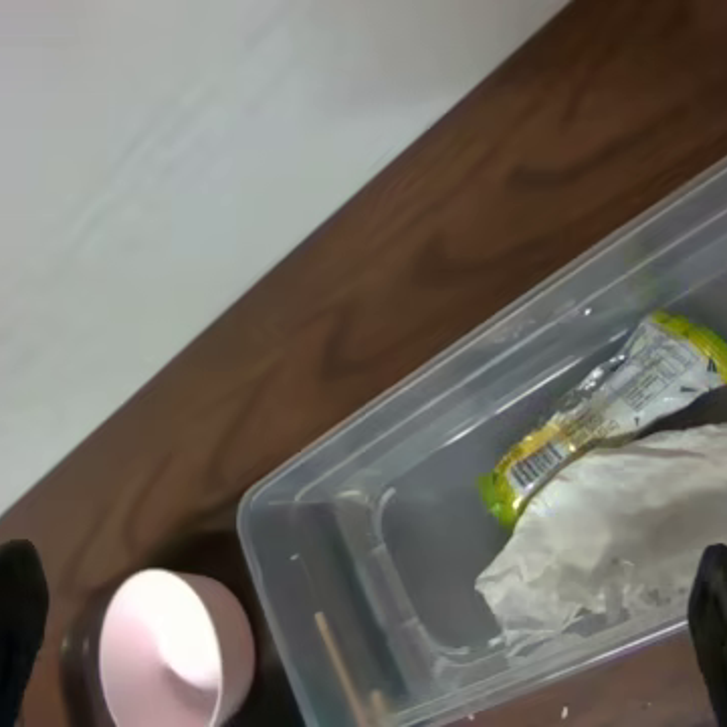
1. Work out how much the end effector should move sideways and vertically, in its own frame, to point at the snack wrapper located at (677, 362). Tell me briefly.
Move 145 millimeters to the right and 54 millimeters down.
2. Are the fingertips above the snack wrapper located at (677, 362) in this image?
No.
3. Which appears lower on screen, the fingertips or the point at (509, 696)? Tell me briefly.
In the photo, the point at (509, 696) appears lower than the fingertips.
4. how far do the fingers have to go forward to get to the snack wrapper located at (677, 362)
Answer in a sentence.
Depth-wise, along the approach, the snack wrapper located at (677, 362) lies in front of the fingers by 202 millimeters.
